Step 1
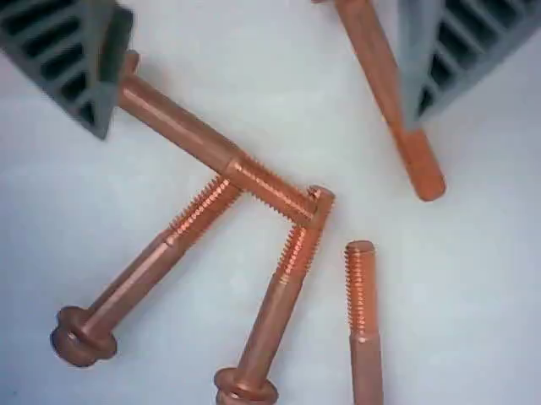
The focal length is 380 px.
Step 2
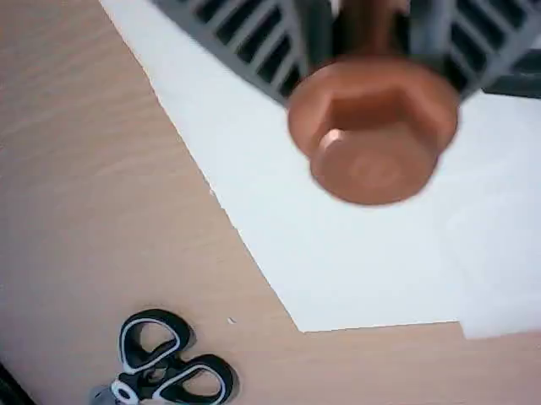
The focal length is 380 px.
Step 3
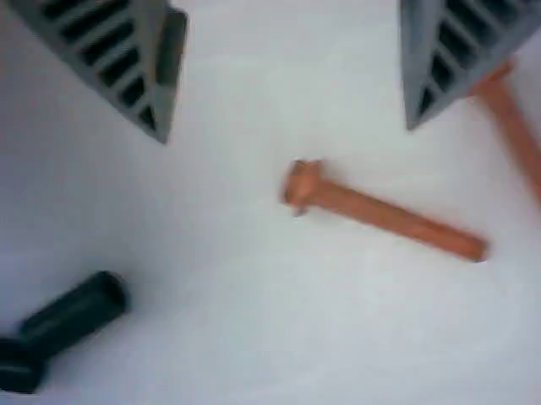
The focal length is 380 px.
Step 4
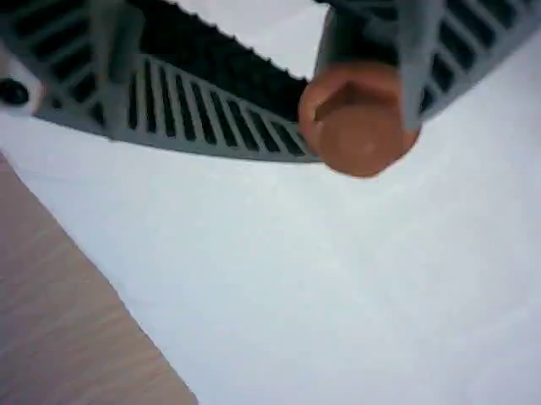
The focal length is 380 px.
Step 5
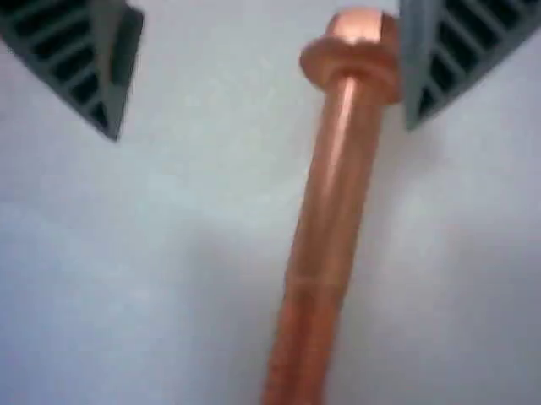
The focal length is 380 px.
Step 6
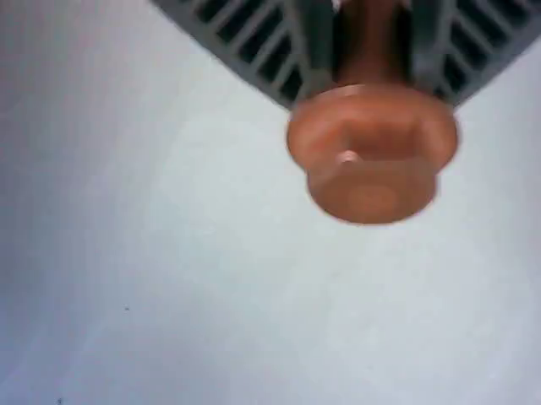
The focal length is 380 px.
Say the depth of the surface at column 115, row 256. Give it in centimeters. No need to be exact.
23 cm
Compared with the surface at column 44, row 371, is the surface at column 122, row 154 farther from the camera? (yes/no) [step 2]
no
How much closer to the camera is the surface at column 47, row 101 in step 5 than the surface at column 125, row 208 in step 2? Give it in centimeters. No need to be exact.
8 cm
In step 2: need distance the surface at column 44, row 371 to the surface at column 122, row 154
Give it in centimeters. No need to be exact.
14 cm
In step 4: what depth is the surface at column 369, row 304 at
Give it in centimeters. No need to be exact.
28 cm
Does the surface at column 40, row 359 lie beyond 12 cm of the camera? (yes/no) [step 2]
yes
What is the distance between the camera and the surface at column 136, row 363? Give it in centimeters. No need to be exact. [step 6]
23 cm
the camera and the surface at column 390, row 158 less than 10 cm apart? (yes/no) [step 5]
no
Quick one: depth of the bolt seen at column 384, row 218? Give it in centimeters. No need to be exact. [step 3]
26 cm
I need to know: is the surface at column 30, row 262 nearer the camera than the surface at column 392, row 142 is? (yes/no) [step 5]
no
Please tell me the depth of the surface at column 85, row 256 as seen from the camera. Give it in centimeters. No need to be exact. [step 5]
15 cm
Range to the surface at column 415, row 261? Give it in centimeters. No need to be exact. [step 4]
31 cm
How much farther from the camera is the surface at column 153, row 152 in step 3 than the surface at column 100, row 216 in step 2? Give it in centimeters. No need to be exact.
7 cm
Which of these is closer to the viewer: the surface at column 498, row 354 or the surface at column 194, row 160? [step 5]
the surface at column 194, row 160
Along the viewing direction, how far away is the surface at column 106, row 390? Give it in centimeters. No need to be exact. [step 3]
25 cm
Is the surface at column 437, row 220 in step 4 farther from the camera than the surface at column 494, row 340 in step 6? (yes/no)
yes
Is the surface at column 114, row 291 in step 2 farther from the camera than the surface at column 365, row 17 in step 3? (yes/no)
no
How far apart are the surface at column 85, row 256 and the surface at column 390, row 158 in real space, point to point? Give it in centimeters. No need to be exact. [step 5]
12 cm
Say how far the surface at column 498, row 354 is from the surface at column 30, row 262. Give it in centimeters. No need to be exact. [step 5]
20 cm
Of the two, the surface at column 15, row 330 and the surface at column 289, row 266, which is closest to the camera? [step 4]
the surface at column 15, row 330
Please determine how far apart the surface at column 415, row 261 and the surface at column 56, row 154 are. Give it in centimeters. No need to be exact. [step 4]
27 cm
